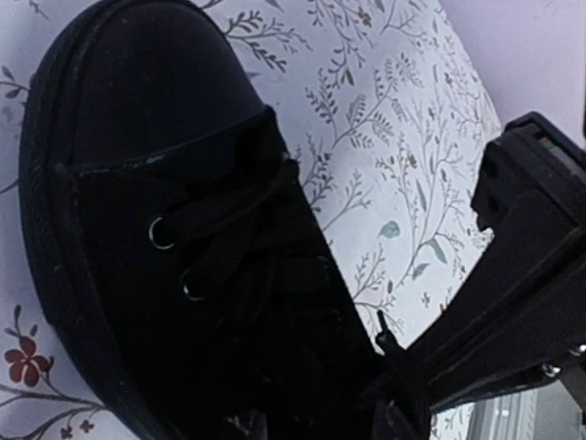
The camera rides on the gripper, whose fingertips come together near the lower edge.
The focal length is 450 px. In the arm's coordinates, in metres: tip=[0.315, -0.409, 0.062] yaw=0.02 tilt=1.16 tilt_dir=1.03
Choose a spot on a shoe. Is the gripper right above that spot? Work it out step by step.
Shoe: at (195, 298)
Where the gripper would land: (175, 409)
Offset right in the image ~ -0.020 m (measured in the arm's xy plane; from this camera angle, the point appears right of the landing spot)
Offset up in the image ~ 0.029 m
Image right, in the arm's axes = (cos(yaw), sin(yaw)) = (cos(0.02), sin(0.02)) = (1.000, 0.020)
Image up, in the arm's axes = (-sin(yaw), cos(yaw)) = (-0.020, 1.000)
Move = offset right * image right + offset up * image up = -0.020 * (1.000, 0.020) + 0.029 * (-0.020, 1.000) = (-0.021, 0.029) m
Goal = tip + move = (0.315, -0.409) + (-0.021, 0.029) = (0.294, -0.380) m
Distance to move = sqrt((-0.021)**2 + 0.029**2) = 0.036 m
Lined up (within 0.02 m)? 0.036 >= 0.02, so no
